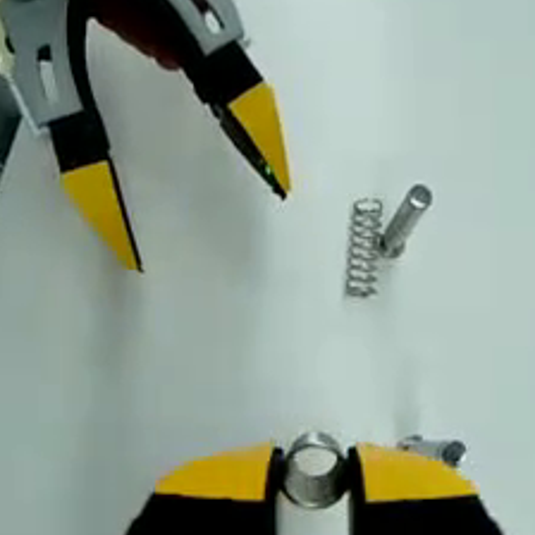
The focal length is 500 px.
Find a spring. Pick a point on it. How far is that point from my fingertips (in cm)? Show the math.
Where the fingertips would meet: pixel (331, 439), depth: about 12.5 cm
Spring: pixel (364, 259), depth: about 26.4 cm
Forward = object depth - fingertip depth = 26.4 - 12.5 = 13.9 cm
Right of the fingertips: about 2.1 cm
Down from the fingertips: about -3.6 cm
Distance = sqrt(forward^2 + right^2 + down^2) = sqrt(13.9^2 + 2.1^2 + (-3.6)^2) = 14.5 cm
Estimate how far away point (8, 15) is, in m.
0.17
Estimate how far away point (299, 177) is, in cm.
28.3
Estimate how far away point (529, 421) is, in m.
0.23
